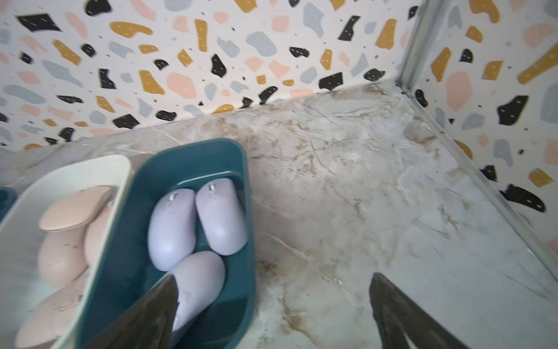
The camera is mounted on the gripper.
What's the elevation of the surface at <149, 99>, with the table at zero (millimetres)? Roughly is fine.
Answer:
44mm
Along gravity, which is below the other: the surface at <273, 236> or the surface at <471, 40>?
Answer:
the surface at <273, 236>
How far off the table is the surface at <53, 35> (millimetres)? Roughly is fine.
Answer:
173mm
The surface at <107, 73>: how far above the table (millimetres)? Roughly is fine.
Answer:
105mm
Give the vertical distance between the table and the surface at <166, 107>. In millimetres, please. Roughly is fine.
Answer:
18mm
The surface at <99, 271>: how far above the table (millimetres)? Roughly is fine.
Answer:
67mm
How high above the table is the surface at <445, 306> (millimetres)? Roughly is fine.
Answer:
0mm
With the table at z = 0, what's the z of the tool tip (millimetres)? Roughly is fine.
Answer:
149mm
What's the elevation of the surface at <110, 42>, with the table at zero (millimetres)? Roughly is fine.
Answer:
149mm
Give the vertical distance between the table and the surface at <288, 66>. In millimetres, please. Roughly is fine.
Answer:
55mm
